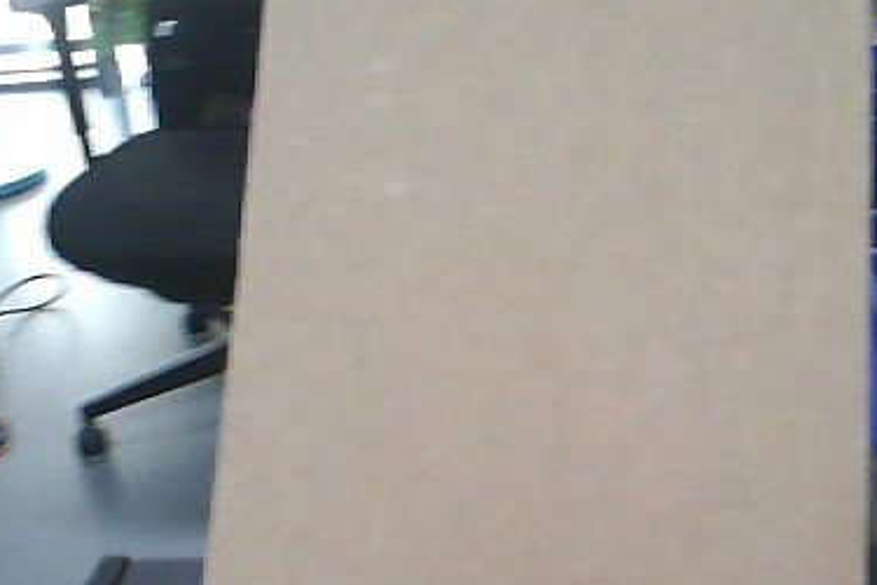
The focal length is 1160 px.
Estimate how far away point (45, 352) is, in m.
2.137
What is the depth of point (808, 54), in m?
0.086
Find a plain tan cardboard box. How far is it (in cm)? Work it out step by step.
Pixel: (543, 258)
Opposite edges: (235, 348), (867, 353)
Apparent span = sqrt((867 - 235)^2 + (353 - 348)^2) = 632 px
Actual span: about 4.5 cm
Distance from the camera = focal length * actual span / apparent span = 1160 * 4.5 / 632 = 8.3 cm
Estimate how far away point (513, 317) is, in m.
0.082
